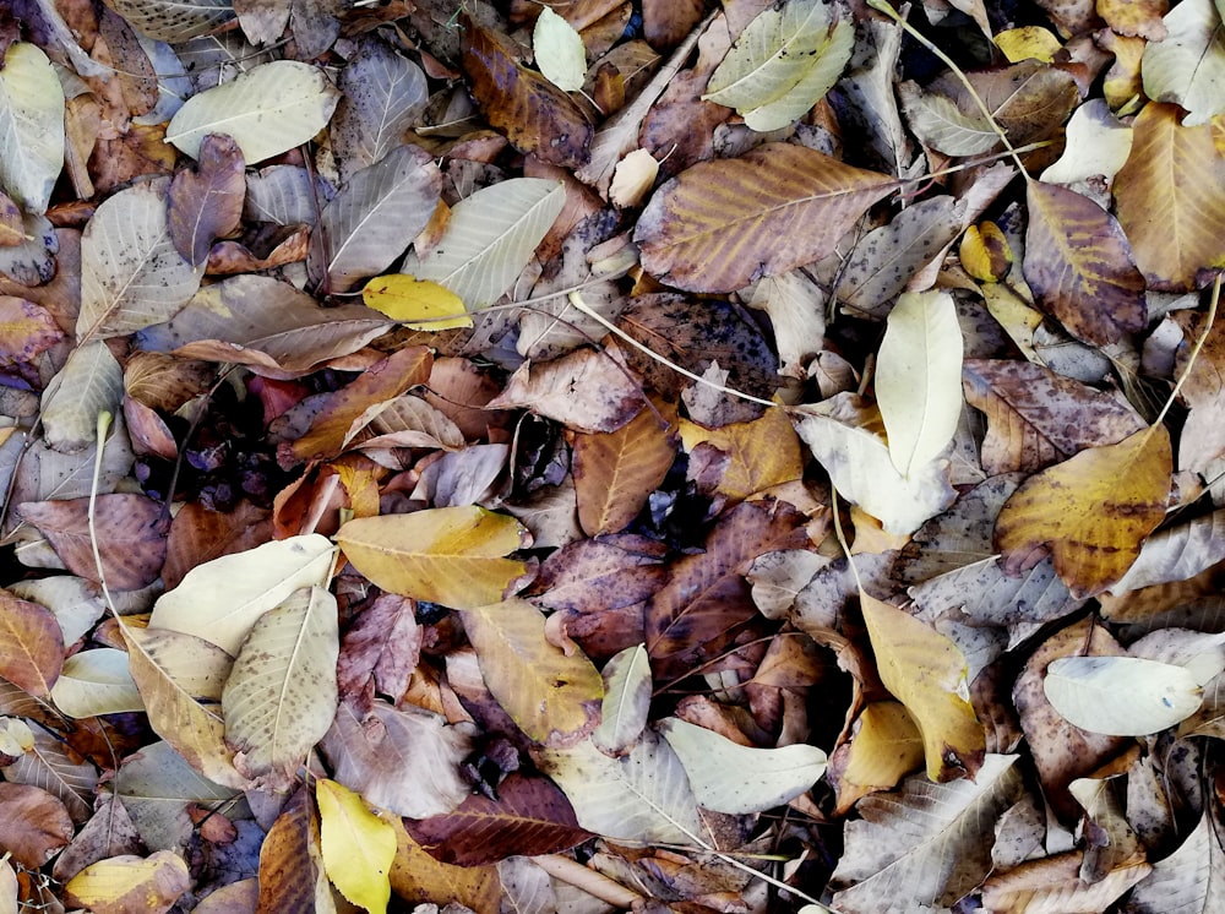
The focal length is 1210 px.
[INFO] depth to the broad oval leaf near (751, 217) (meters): 0.529
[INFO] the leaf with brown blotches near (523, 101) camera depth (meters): 0.525
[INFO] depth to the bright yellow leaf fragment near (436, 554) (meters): 0.515
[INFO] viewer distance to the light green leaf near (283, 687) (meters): 0.517
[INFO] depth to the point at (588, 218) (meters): 0.539
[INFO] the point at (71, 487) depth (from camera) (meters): 0.535
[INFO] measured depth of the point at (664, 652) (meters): 0.546
